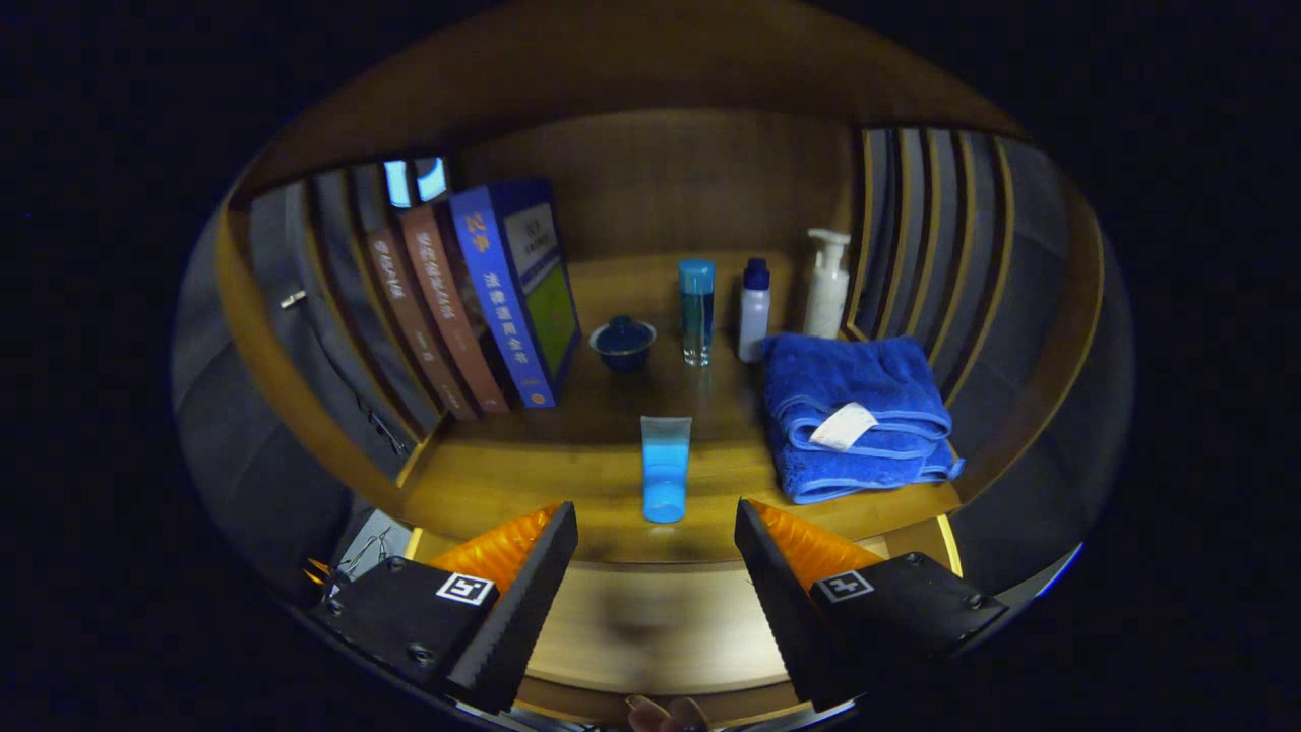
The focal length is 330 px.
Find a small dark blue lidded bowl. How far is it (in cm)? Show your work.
Position in the image: (622, 343)
Opposite edges: (594, 332), (648, 354)
Span in the image = √((648 - 594)² + (354 - 332)²) = 58 px
Real span ≈ 6.5 cm
Depth = focal length × real span / span in the image = 330 × 6.5 / 58 = 37.0 cm
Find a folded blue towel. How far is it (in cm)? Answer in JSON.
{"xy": [854, 417], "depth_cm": 20.0}
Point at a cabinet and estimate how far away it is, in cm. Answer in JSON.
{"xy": [651, 619], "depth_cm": 16.3}
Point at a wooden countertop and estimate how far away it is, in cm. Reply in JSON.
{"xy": [508, 487], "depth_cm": 25.7}
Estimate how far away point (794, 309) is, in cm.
42.0
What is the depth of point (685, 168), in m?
0.30
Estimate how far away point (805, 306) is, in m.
0.41
